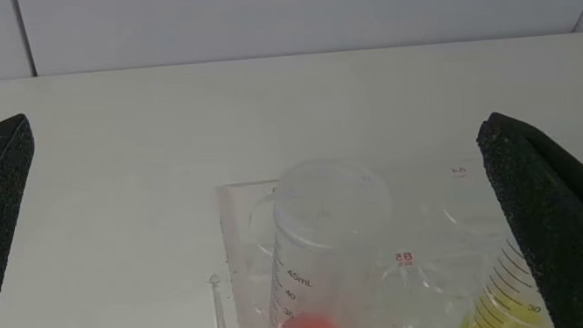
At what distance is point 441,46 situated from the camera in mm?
428

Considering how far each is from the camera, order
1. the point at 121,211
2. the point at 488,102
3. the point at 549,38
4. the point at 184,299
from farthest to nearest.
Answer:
the point at 549,38 > the point at 488,102 > the point at 121,211 > the point at 184,299

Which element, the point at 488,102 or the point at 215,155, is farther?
the point at 488,102

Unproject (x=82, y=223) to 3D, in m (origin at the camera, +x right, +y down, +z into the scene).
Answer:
(-0.111, 0.032, 0.289)

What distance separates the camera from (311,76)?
1.281 feet

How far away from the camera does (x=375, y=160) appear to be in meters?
0.343

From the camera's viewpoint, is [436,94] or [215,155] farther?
[436,94]

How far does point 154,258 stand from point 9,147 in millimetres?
190

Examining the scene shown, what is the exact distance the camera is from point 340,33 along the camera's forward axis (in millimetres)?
404

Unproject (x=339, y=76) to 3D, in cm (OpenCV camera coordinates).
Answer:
(3.1, -6.0, 39.3)

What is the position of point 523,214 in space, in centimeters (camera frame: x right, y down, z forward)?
(4.2, 0.9, 11.0)

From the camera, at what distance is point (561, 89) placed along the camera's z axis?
406mm

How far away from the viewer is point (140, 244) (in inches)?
11.22

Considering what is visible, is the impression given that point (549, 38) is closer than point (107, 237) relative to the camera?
No

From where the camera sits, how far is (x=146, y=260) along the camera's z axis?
279mm

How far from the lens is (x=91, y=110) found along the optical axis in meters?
0.348

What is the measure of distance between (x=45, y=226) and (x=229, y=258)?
100 mm

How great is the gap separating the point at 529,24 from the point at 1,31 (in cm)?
37.3

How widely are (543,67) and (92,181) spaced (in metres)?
0.319

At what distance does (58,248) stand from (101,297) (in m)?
0.038

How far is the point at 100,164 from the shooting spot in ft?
1.044

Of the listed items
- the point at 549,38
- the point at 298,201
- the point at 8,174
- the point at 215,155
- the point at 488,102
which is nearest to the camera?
the point at 8,174

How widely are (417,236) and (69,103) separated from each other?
22.6 centimetres
